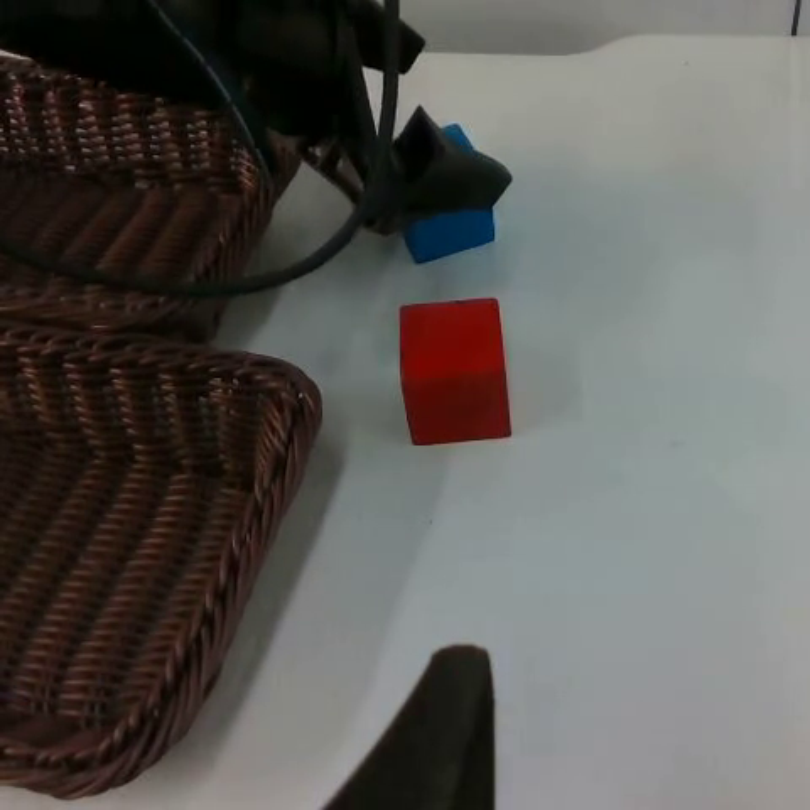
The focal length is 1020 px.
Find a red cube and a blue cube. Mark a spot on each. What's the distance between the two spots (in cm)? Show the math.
Red cube: pixel (453, 370), depth ≈ 46.2 cm
Blue cube: pixel (449, 233), depth ≈ 57.5 cm
Difference across the image ≈ 8.4 cm
Depth difference = 57.5 − 46.2 = 11.3 cm
Total distance = √(difference across the image² + depth difference²) = √(8.4² + 11.3²) = 14.1 cm
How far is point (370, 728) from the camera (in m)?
0.405
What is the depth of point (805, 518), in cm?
46.0
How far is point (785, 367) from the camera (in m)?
0.520
